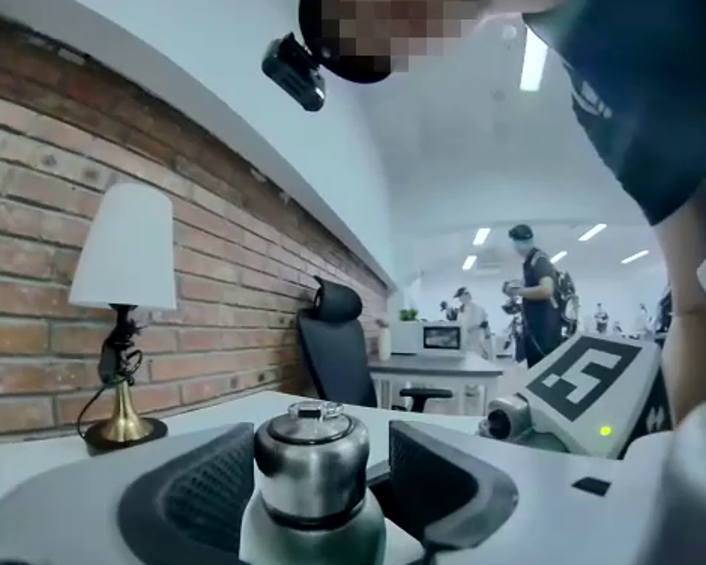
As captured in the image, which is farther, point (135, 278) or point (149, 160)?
point (149, 160)

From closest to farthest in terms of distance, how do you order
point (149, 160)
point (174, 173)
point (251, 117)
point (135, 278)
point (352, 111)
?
point (135, 278), point (149, 160), point (174, 173), point (251, 117), point (352, 111)

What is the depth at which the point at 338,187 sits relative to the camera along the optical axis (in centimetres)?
105.4

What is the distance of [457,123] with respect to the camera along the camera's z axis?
2.38 m

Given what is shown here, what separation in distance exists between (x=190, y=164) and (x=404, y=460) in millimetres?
686

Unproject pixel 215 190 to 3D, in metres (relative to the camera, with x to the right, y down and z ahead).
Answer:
(-0.364, -0.263, 0.538)

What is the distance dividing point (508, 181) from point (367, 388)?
2894 mm

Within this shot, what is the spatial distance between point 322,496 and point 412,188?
3127 millimetres

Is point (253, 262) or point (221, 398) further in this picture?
point (253, 262)

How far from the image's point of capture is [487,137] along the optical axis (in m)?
2.51

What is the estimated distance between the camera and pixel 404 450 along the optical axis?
0.09 m

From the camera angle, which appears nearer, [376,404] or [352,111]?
[376,404]

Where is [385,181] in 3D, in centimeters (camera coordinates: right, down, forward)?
(38.7, -118.2, 258.9)

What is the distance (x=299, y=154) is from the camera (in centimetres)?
72.3

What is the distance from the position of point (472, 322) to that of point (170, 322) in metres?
3.60

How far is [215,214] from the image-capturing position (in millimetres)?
532

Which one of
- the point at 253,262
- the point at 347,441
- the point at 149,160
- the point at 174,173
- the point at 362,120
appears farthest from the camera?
the point at 362,120

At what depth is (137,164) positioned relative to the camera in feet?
1.08

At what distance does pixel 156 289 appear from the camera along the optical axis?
0.781ft

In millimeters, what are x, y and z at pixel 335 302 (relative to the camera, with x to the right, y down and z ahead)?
(-67, 79, 880)

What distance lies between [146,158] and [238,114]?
0.23 meters

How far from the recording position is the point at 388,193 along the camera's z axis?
2675mm

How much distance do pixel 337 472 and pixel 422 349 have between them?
5.577 ft
